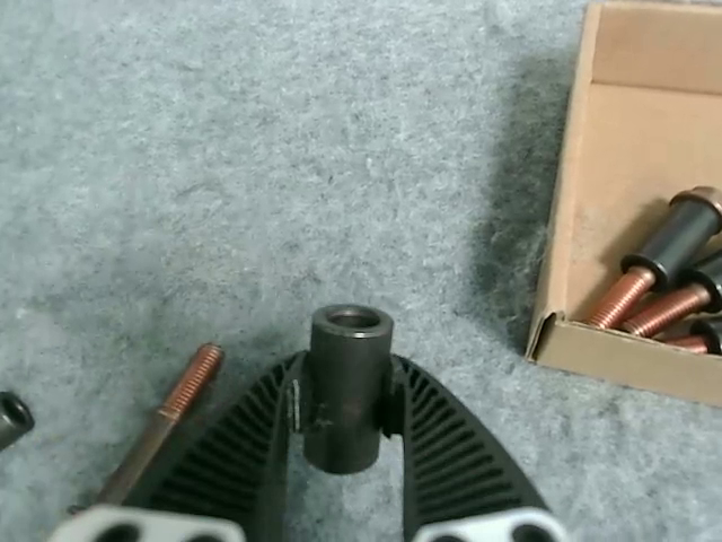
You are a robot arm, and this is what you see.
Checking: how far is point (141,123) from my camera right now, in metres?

roughly 0.255 m

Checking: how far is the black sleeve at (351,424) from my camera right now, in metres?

roughly 0.122 m

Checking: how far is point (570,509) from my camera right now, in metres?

roughly 0.147 m

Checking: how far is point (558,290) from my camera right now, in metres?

roughly 0.144 m

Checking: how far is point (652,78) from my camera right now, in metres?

roughly 0.226 m

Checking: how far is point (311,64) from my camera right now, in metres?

roughly 0.266 m

